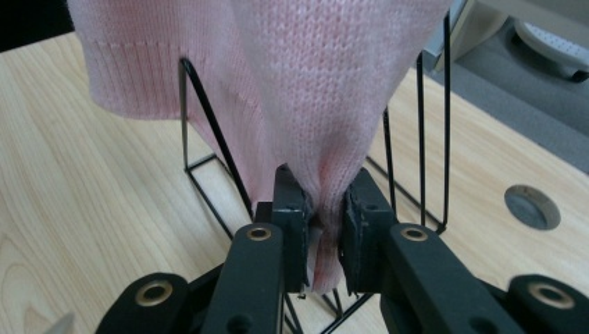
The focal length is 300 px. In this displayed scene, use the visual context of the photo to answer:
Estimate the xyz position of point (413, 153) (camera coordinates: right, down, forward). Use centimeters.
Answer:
(12.8, -1.5, 32.0)

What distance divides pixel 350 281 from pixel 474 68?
1.632 m

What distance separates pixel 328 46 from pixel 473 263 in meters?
0.255

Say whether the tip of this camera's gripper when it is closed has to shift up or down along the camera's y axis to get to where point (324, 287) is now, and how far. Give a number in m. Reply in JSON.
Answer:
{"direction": "down", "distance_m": 0.035}

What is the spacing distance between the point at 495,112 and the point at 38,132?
144.5 centimetres

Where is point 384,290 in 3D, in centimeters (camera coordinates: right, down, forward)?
(2.4, 3.2, 7.9)

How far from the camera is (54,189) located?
0.275 metres

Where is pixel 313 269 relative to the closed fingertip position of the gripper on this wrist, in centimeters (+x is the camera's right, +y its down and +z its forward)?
(-0.2, 2.7, -0.8)

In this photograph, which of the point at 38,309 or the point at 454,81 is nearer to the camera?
the point at 38,309

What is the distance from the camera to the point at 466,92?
1300mm

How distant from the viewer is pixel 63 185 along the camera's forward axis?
10.94 inches

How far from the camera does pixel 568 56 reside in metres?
1.323

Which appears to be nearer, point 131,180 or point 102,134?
point 131,180

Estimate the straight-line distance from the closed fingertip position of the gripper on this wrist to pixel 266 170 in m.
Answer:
0.043

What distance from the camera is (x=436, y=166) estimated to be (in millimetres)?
311

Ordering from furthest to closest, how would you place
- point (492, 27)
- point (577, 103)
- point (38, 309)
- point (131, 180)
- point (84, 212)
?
point (492, 27) → point (577, 103) → point (131, 180) → point (84, 212) → point (38, 309)

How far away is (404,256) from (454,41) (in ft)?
4.849

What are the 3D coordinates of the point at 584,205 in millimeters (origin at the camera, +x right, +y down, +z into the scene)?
(283, 36, 291)

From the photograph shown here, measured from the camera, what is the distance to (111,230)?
0.255 metres

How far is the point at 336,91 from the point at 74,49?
464 millimetres

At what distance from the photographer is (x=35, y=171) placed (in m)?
0.286

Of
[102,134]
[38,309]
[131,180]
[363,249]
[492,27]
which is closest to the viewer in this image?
[363,249]

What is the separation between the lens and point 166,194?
278 millimetres

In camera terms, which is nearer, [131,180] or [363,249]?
[363,249]

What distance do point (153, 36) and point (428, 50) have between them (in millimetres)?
1471

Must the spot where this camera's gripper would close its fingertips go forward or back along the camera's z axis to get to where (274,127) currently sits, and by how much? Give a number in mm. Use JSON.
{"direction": "back", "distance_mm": 24}

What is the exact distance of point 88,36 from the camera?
11.3 centimetres
